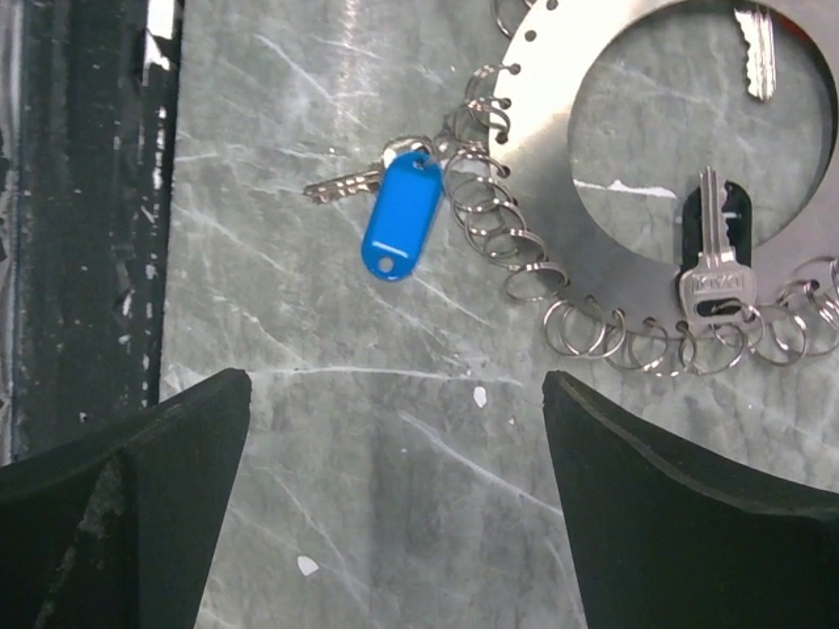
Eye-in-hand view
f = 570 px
Is the gap between the fingertips and the blue plastic tag smaller than 7 in? True or false?
Answer:
True.
For alignment with the silver key seen at (717, 287), is a left correction of the hand required? True or false?
Answer:
False.
